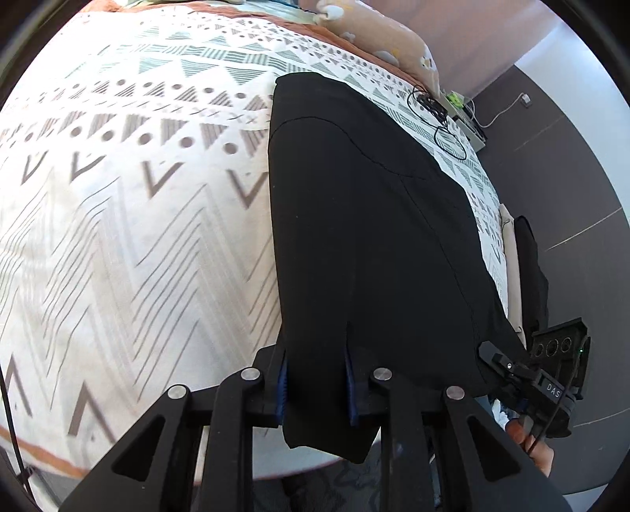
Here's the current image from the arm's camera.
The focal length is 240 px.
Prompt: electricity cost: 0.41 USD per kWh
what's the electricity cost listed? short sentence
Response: The listed electricity cost is 0.41 USD per kWh.

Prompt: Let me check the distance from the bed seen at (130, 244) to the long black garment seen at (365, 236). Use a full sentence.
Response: The distance from the bed seen at (130, 244) to the long black garment seen at (365, 236) is 19.9 cm.

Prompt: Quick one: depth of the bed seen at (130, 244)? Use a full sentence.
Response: Relative to the camera, the bed seen at (130, 244) sits at a depth of 14.3 cm.

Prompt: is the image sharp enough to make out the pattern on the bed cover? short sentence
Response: Yes, the zigzags, triangles and dots on the cover are clear enough to make out.

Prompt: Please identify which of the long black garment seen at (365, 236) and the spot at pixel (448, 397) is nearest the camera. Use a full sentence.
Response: Checking the long black garment seen at (365, 236) against the spot at pixel (448, 397), the one with less depth is the spot at pixel (448, 397).

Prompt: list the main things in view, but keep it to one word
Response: Bedding

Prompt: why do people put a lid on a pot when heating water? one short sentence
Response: The lid traps heat and steam so the water boils faster.

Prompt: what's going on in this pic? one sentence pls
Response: A black gripper is over the edge of a bed with a patterned cover, where a long black garment is laid out, and part of a hand and another device show at the right.

